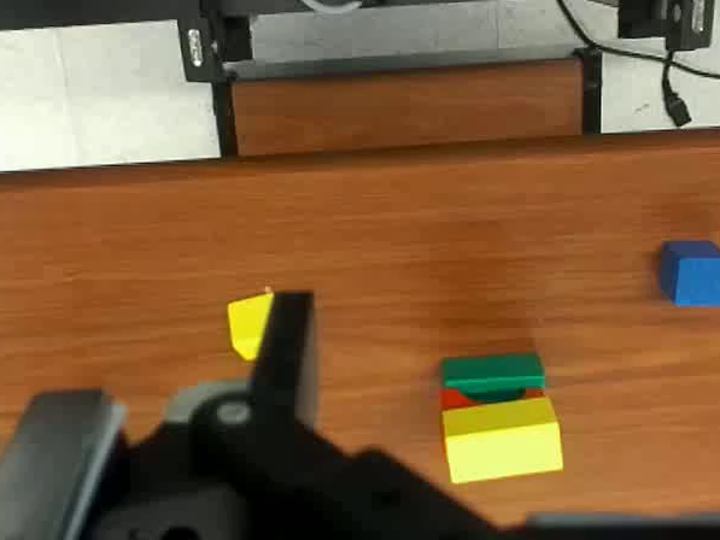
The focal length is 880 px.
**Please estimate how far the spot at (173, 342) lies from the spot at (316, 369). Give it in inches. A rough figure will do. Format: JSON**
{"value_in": 17}

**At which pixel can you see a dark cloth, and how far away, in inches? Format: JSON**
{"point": null, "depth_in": null}

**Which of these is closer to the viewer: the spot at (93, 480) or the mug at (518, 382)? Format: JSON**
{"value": null}

